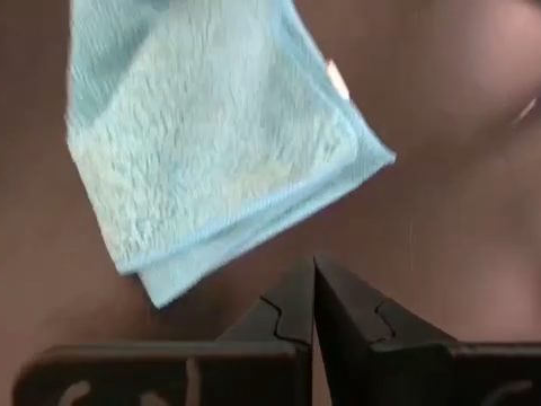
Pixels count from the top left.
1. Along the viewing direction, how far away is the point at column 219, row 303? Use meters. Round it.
0.17 meters
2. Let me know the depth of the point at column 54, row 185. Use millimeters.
162 millimeters
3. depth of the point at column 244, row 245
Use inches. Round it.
7 inches
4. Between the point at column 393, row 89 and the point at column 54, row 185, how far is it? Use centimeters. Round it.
20 centimeters
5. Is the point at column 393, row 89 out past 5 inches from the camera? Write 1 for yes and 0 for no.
1
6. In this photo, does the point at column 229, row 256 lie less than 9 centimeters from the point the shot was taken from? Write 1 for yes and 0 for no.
0
